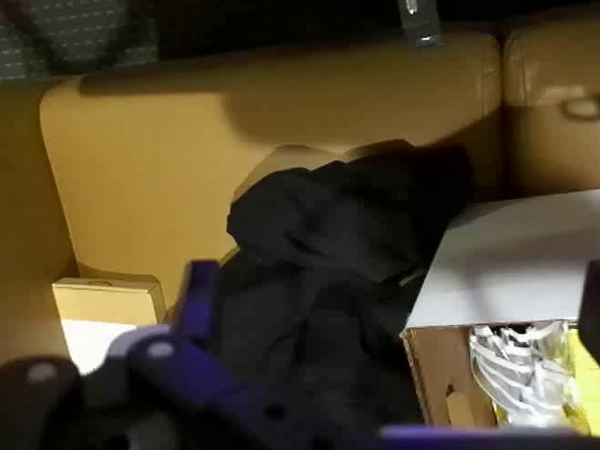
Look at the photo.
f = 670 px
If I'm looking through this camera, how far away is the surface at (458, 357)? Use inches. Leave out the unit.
25.8
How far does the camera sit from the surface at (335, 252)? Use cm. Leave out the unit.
69.0
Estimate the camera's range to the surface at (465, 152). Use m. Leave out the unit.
0.737
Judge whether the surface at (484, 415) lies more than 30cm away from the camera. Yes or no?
Yes
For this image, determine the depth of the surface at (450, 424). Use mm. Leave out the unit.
595
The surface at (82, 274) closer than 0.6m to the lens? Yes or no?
No
